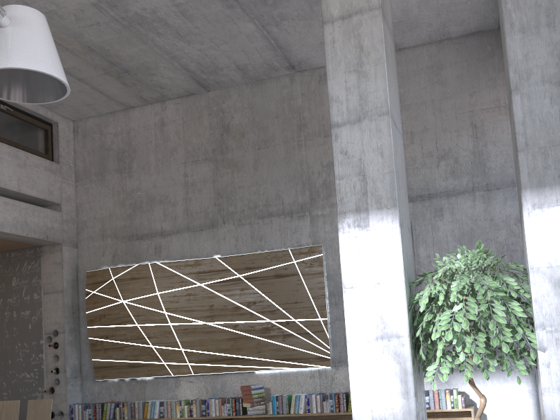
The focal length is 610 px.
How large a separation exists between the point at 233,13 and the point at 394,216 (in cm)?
372

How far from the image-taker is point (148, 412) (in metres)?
7.66

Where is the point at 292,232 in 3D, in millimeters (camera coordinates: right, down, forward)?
(164, 295, 7751)

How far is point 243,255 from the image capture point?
7885mm

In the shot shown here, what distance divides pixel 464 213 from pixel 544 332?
372cm

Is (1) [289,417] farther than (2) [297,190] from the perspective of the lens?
No

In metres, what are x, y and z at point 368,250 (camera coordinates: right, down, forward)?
(0.57, 0.26, 3.90)

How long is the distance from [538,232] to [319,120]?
4.64m

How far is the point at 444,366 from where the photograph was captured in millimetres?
3583

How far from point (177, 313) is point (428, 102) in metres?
4.12

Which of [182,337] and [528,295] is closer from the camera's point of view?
[528,295]

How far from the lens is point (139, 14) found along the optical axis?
664 cm

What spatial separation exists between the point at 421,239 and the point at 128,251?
4.06 m

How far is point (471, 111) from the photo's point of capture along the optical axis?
23.8 ft

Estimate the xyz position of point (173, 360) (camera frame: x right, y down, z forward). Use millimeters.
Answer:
(-1402, 1982, 7861)

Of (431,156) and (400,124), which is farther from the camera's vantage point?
(431,156)

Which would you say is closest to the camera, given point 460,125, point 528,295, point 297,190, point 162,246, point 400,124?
point 528,295

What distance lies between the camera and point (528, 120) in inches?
146

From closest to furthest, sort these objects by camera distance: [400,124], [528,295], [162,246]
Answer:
[528,295] < [400,124] < [162,246]

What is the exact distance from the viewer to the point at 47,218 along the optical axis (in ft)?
27.5

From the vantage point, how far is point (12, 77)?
3.17 meters

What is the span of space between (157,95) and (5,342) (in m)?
4.10

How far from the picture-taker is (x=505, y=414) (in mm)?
6455
